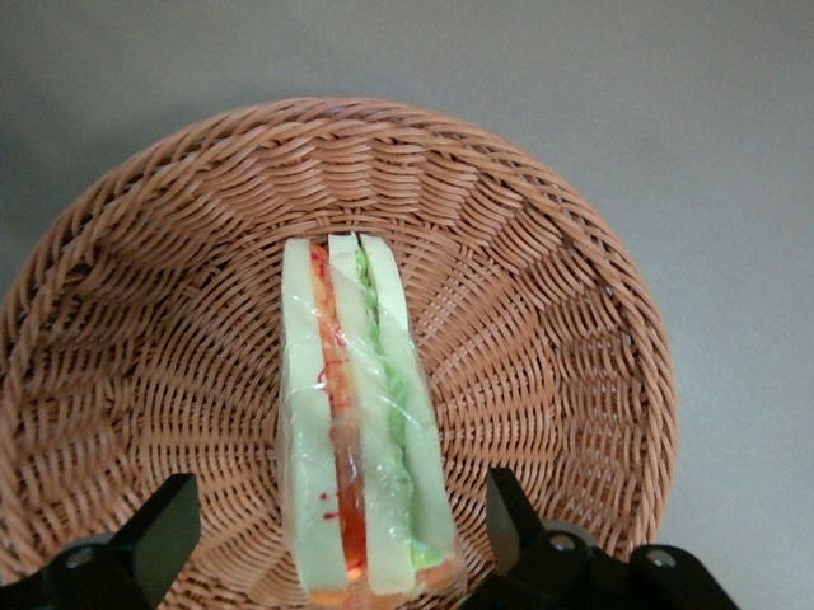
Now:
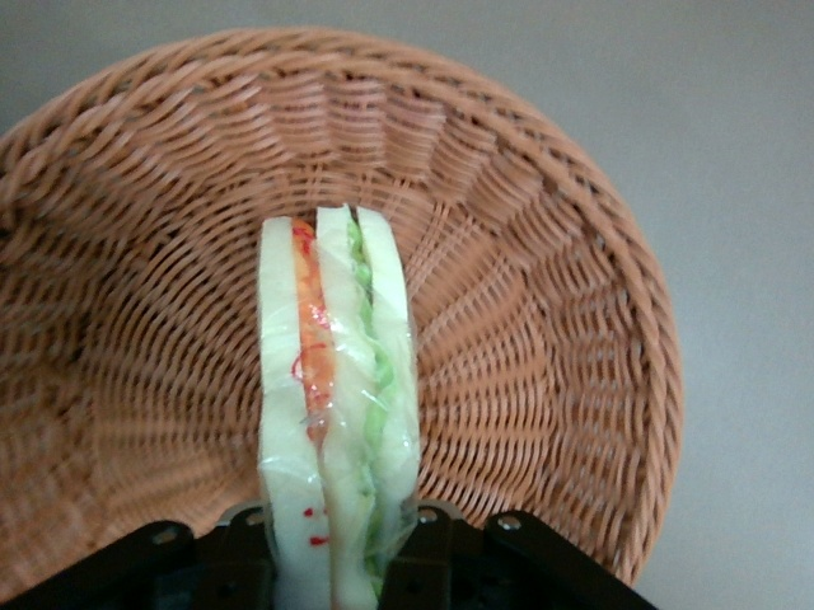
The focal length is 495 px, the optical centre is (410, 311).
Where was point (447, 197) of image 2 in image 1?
[471, 242]
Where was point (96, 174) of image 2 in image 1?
[164, 216]
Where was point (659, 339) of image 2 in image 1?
[657, 381]
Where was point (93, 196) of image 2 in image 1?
[159, 234]
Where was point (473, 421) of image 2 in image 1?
[487, 442]
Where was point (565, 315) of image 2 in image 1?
[574, 351]
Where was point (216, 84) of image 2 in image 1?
[277, 144]
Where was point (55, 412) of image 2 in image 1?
[110, 422]
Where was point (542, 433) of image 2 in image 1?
[547, 456]
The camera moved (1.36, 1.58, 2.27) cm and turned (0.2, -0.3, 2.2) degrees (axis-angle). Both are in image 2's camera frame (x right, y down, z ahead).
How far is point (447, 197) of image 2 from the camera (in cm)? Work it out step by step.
Same point in image 1: (471, 242)
Lens distortion: small
Without the rotation = (471, 242) rotated by (-0.2, 0.3, -2.2) degrees = (471, 241)
Disparity in y = 241 - 197 = 44 px
Pixels from centre = 241 - 311 = -70 px
Depth = (focal length * move down - pixels from centre * move ahead) / disparity = (495 * 1.58 - (-70) * 2.27) / 44 = (782.1 - (-158.9)) / 44 = 941 / 44 = 21.4 cm
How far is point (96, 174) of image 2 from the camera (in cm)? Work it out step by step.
Same point in image 1: (164, 216)
Lens distortion: small
Without the rotation = (164, 216) rotated by (-0.2, 0.3, -2.2) degrees = (164, 227)
Disparity in x = 164 - 96 = 68 px
Pixels from centre = 164 - 410 = -246 px
Depth = (focal length * move right - pixels from centre * move ahead) / disparity = (495 * 1.36 - (-246) * 2.27) / 68 = (673.2 - (-558.42)) / 68 = 1231.62 / 68 = 18.1 cm
